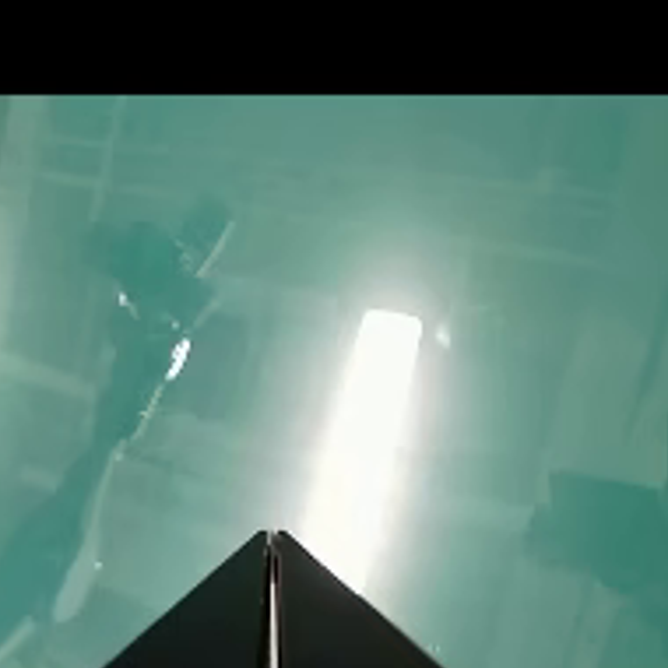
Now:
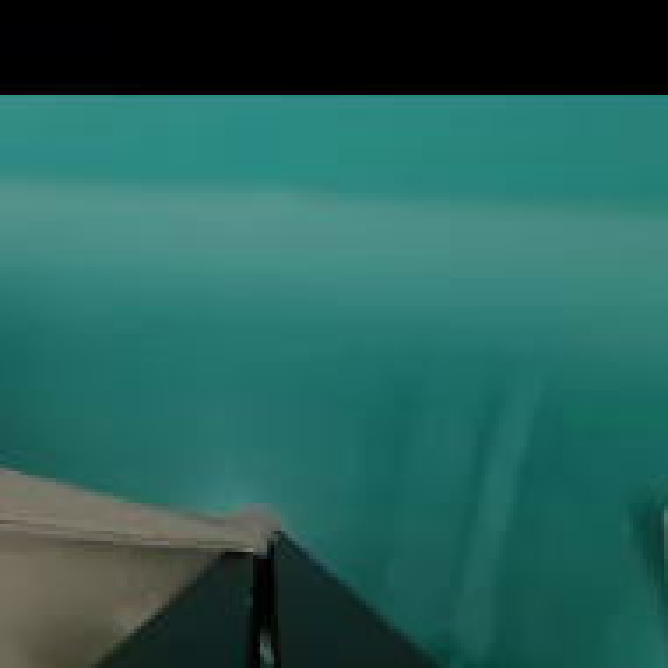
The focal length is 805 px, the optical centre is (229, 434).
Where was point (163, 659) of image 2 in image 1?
on the gripper
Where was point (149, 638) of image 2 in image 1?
on the gripper
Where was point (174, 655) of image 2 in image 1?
on the gripper
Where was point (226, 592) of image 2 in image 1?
on the gripper
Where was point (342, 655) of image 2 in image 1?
on the gripper
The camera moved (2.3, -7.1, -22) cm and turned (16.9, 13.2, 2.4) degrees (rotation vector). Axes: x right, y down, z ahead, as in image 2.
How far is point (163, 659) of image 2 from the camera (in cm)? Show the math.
In image 1: it moves with the camera, so can't triangulate
Depth ≈ 11.0 cm
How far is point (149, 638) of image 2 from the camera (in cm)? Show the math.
In image 1: it moves with the camera, so can't triangulate
Depth ≈ 11.7 cm
